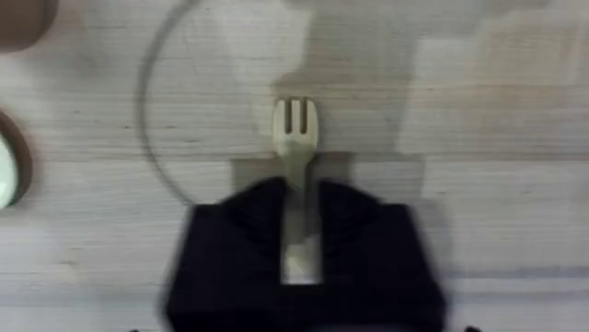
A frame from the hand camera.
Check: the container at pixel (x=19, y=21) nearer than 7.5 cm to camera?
no
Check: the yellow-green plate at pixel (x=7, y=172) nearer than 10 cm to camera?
no
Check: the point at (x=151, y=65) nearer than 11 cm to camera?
no
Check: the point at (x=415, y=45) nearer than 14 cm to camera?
no
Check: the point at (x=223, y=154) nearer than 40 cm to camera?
yes
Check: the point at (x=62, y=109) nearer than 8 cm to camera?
no
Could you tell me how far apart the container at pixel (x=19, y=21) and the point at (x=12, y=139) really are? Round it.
around 7 cm
